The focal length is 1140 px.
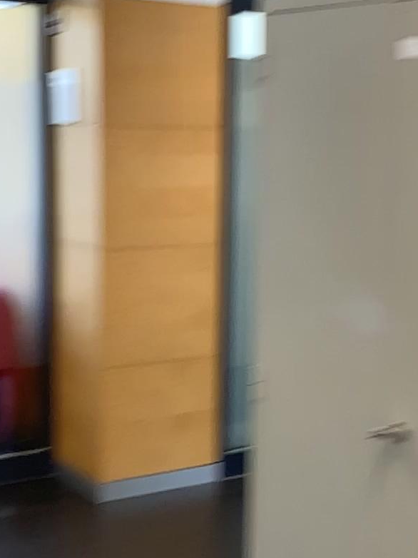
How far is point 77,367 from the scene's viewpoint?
189 inches

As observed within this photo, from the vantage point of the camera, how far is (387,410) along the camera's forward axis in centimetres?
239

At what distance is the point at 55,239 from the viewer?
4.89 metres

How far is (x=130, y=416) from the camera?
16.2 ft

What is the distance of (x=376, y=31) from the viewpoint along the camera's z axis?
237 cm

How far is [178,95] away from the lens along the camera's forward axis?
4.90m

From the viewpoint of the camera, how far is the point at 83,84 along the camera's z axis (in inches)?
183

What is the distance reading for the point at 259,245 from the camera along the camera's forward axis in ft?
8.94

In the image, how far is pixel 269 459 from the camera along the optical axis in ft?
9.01
